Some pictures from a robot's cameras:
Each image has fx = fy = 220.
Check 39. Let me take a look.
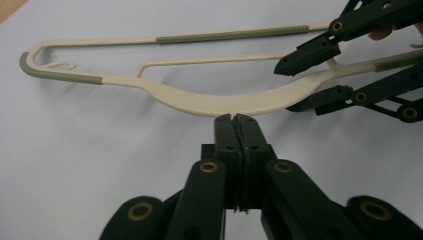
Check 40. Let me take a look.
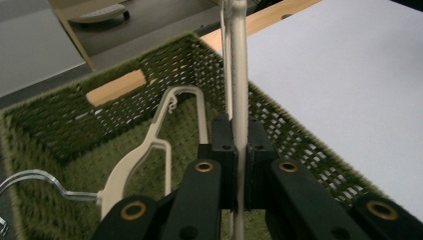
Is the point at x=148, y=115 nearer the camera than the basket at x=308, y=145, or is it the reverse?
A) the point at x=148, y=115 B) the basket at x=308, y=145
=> B)
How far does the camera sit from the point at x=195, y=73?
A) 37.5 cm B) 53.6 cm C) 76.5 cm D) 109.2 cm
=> A)
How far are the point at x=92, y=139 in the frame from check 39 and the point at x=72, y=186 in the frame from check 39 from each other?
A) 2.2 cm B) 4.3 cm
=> B)
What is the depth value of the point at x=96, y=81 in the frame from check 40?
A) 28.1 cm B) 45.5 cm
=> A)
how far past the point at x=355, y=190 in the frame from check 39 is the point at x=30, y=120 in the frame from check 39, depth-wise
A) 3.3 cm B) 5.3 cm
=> B)
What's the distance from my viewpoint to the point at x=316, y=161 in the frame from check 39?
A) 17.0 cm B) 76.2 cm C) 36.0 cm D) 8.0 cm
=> A)
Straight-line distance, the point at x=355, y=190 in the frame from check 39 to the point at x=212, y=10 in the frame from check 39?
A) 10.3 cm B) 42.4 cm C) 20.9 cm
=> C)
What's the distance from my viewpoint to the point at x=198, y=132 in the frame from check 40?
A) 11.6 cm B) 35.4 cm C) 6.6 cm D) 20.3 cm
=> B)
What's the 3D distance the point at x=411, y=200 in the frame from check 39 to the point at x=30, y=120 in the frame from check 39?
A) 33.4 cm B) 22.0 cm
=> A)
